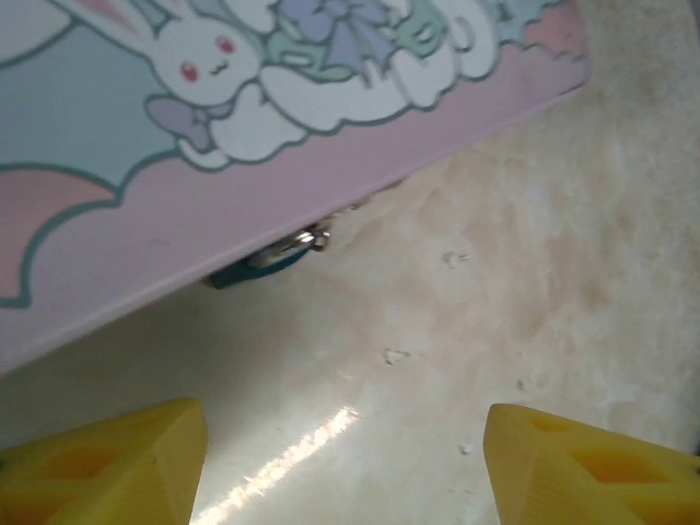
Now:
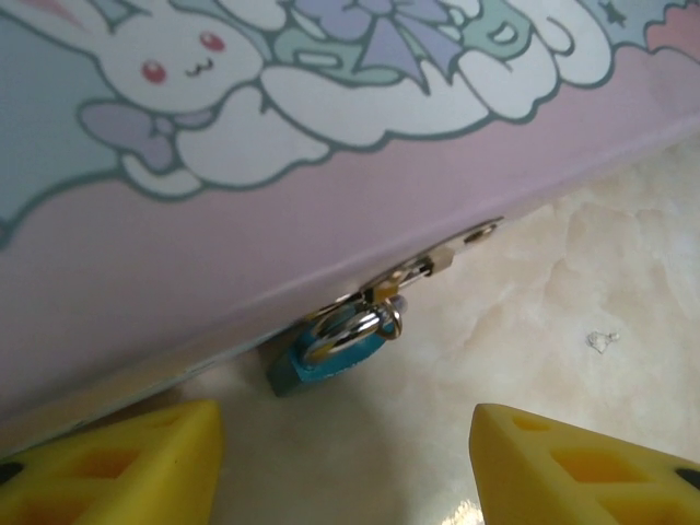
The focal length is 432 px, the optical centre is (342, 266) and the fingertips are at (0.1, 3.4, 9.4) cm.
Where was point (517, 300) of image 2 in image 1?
[395, 217]
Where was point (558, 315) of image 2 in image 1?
[425, 234]
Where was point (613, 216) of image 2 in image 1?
[486, 160]
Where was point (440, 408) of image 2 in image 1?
[318, 294]
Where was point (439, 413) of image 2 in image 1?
[317, 299]
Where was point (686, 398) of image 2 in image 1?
[505, 309]
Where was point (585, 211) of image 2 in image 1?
[465, 152]
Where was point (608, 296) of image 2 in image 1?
[468, 225]
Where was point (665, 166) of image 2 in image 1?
[538, 125]
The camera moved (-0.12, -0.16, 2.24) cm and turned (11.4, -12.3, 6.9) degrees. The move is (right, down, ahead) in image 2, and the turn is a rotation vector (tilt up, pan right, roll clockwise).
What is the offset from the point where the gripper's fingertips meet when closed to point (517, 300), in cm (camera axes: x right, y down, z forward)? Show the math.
In image 1: (395, 217)
Lens distortion: small
Without the rotation = (395, 217) rotated by (-11.4, 12.3, -6.9) degrees = (491, 291)
Shift in x = 491 - 517 = -26 px
Pixels from centre = 491 - 342 = 149 px
Depth = (focal length * move right - pixels from centre * move ahead) / shift = (432 * (-0.12) - 149 * 2.24) / (-26) = (-51.84 - 333.76) / (-26) = -385.6 / (-26) = 14.8 cm
Right of the camera = (x - centre x) * depth / focal length = (517 - 342) * 14.8 / 432 = 6.0 cm
Down from the camera = (y - centre y) * depth / focal length = (300 - 266) * 14.8 / 432 = 1.2 cm
Offset = (right, down, depth) - fingertips = (6.0, 1.2, 14.8) - (0.1, 3.4, 9.4) = (5.9, -2.2, 5.4) cm
Would the fingertips close on that exact spot? no
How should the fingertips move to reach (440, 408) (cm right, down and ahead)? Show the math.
In image 1: (318, 294)
Lens distortion: small
Without the rotation = (318, 294) rotated by (-11.4, 12.3, -6.9) degrees = (421, 381)
Shift in y = 381 - 408 = -27 px
Pixels from centre = 381 - 266 = 115 px
Depth = (focal length * move down - pixels from centre * move ahead) / shift = (432 * (-0.16) - 115 * 2.24) / (-27) = (-69.12 - 257.6) / (-27) = -326.72 / (-27) = 12.1 cm
Right of the camera = (x - centre x) * depth / focal length = (440 - 342) * 12.1 / 432 = 2.7 cm
Down from the camera = (y - centre y) * depth / focal length = (408 - 266) * 12.1 / 432 = 4.0 cm
Offset = (right, down, depth) - fingertips = (2.7, 4.0, 12.1) - (0.1, 3.4, 9.4) = (2.6, 0.6, 2.7) cm
Would the fingertips close on that exact spot? no
